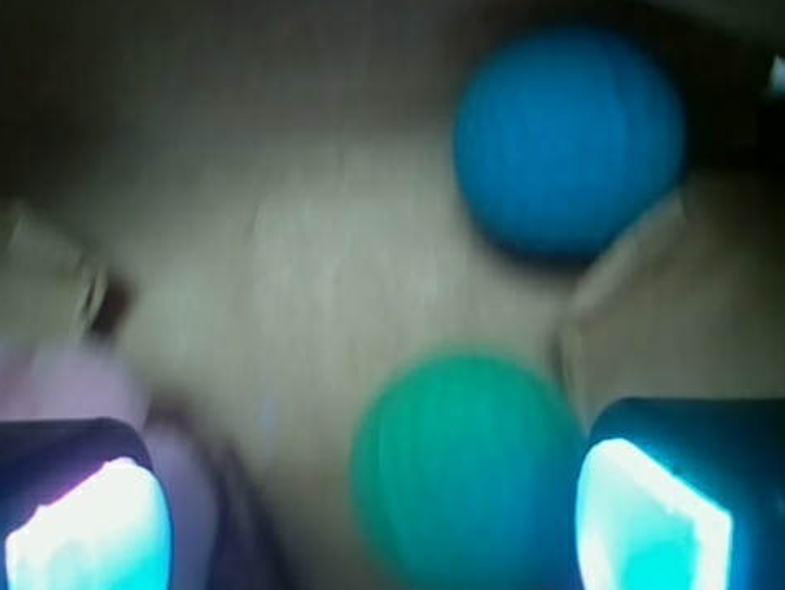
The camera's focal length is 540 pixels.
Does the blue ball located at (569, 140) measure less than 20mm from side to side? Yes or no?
No.
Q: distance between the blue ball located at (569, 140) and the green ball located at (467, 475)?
57mm.
